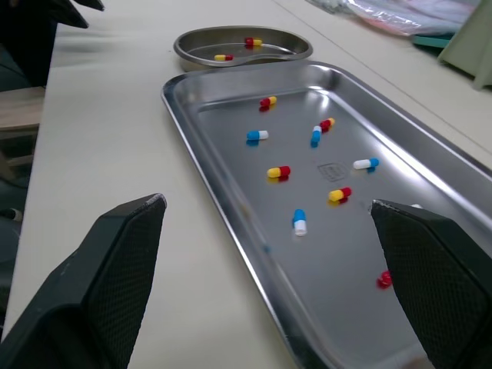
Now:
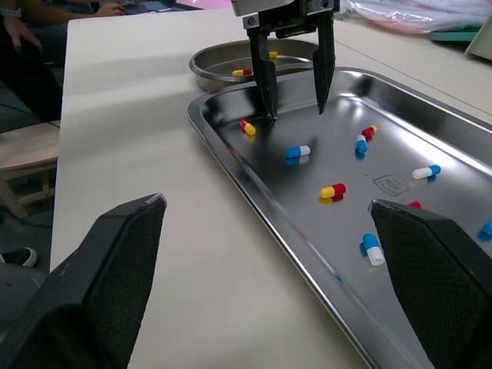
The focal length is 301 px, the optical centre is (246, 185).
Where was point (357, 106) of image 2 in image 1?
[323, 99]
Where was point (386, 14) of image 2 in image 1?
[373, 12]
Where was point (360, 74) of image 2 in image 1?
[329, 69]
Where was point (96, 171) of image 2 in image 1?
[75, 137]
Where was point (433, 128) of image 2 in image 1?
[383, 126]
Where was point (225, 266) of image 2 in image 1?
[175, 225]
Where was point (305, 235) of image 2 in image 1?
[246, 206]
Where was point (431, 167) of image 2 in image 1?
[371, 160]
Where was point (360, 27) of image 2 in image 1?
[349, 22]
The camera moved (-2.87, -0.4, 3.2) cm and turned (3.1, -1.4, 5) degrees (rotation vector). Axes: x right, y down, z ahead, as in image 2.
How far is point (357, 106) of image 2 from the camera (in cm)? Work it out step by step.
Same point in image 1: (323, 99)
Lens distortion: small
With the camera's turn undone = (323, 99) rotated by (-3.1, 1.4, -5) degrees = (323, 109)
Disparity in x = 323 - 357 = -34 px
Pixels from centre = 323 - 246 = 77 px
Depth = (focal length · move right - pixels from centre · move ahead) / disparity = (301 · (-2.87) - 77 · 3.2) / (-34) = (-863.87 - 246.4) / (-34) = -1110.27 / (-34) = 32.7 cm
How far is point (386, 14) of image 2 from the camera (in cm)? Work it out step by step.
Same point in image 1: (373, 12)
Lens distortion: small
With the camera's turn undone = (373, 12) rotated by (-3.1, 1.4, -5) degrees = (363, 21)
Disparity in x = 363 - 386 = -23 px
Pixels from centre = 363 - 246 = 117 px
Depth = (focal length · move right - pixels from centre · move ahead) / disparity = (301 · (-2.87) - 117 · 3.2) / (-23) = (-863.87 - 374.4) / (-23) = -1238.27 / (-23) = 53.8 cm
